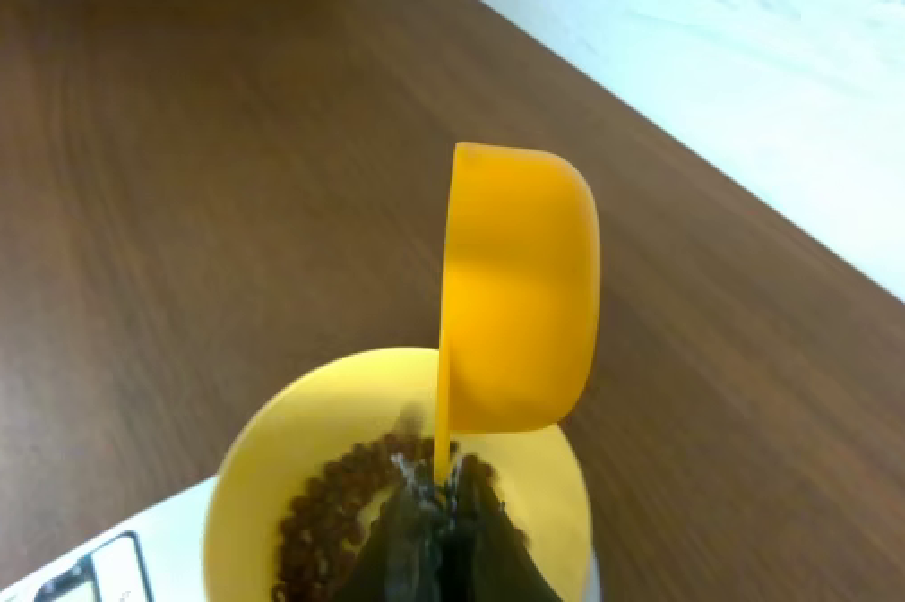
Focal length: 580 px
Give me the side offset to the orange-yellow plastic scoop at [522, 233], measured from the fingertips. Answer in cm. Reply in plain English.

The side offset from the fingertips to the orange-yellow plastic scoop works out to 1.2 cm right.

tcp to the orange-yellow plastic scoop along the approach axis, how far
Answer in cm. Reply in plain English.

The approach-axis offset between the TCP and the orange-yellow plastic scoop is 2.4 cm.

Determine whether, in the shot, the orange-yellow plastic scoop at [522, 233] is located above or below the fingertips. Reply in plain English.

The orange-yellow plastic scoop at [522, 233] appears above the fingertips in the shot.

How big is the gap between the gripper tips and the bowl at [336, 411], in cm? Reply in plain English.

The distance from the fingertips to the bowl is 13.6 cm.

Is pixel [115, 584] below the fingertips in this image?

Yes.

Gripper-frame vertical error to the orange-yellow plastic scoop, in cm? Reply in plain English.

In the gripper's frame, the orange-yellow plastic scoop's up/down displacement from the approach line is 3.6 cm up.

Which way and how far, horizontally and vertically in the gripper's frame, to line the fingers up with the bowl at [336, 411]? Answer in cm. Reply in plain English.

The in-plane displacement from the gripper axis to the bowl at [336, 411] amounts to 4.5 cm left and 6.8 cm down.

